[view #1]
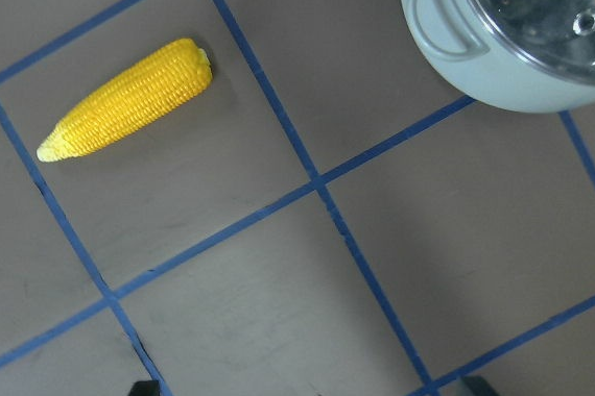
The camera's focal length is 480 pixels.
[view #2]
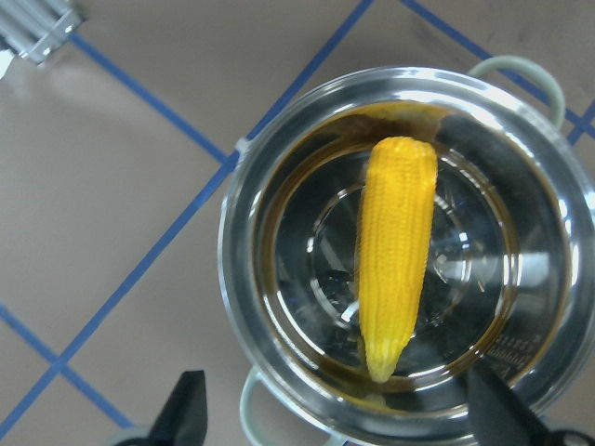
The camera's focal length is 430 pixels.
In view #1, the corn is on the left.
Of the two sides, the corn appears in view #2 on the right.
